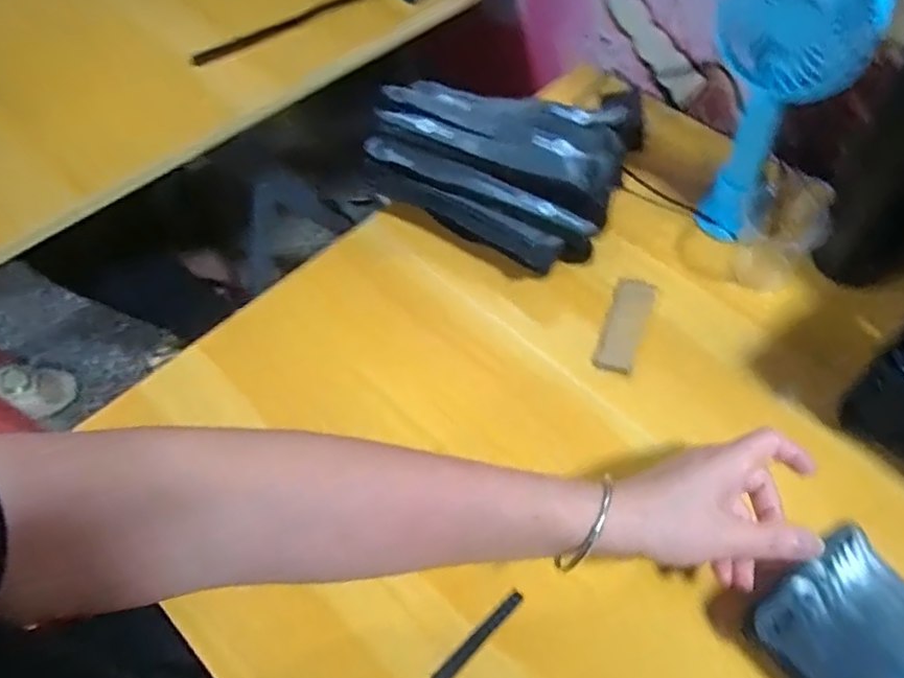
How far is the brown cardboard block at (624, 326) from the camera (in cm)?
48.0
